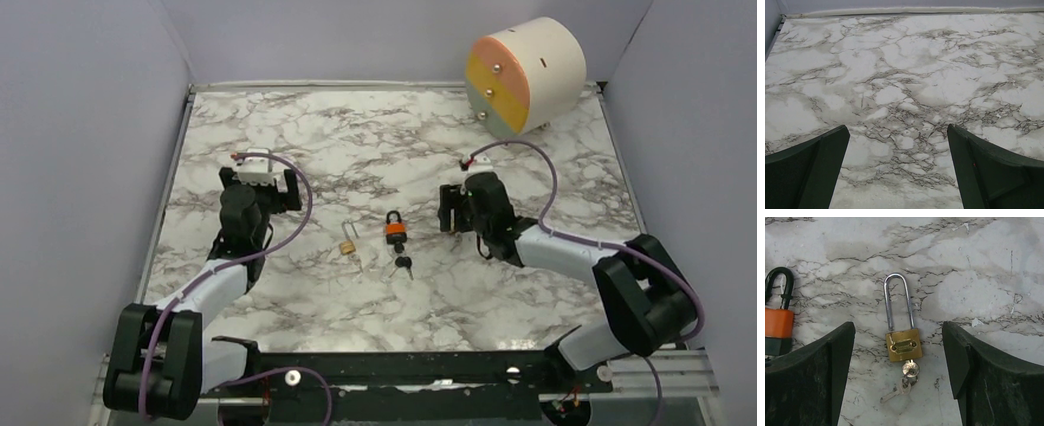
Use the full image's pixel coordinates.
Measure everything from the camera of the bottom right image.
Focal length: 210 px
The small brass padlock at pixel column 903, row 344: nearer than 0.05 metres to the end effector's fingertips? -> yes
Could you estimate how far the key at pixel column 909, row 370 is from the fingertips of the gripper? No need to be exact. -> ~6 centimetres
